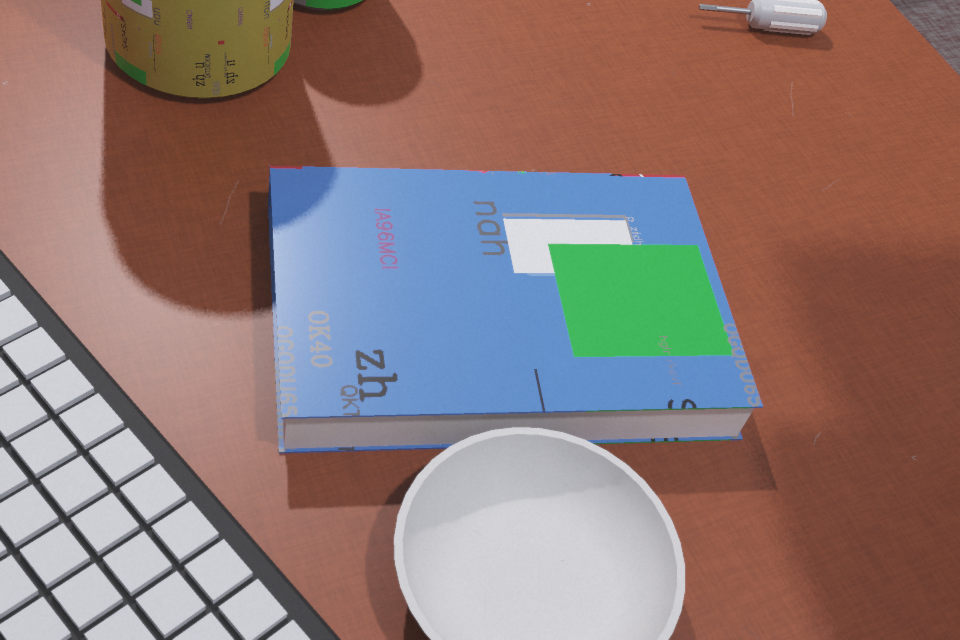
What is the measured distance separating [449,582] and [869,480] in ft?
0.61

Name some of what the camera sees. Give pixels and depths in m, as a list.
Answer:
- bowl (537,543): 0.442 m

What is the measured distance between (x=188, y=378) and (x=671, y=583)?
0.20m

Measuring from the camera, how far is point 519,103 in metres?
0.60

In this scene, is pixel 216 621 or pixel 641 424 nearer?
pixel 216 621

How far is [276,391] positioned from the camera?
468 mm

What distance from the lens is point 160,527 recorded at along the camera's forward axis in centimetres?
40.6

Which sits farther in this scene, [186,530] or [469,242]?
[469,242]

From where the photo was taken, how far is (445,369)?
1.505 feet

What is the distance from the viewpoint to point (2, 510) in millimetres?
400

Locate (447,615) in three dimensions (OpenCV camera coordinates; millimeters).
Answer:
(-11, 103, 414)

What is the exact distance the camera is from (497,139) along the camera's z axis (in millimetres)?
582

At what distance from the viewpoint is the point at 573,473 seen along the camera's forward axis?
0.45 meters

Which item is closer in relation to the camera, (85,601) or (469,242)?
(85,601)

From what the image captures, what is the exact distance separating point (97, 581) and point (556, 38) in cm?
38.3

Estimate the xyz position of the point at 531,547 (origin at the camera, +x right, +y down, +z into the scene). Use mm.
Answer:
(19, 84, 441)

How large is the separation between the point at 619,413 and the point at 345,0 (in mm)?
279

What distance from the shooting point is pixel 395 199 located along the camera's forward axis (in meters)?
0.51
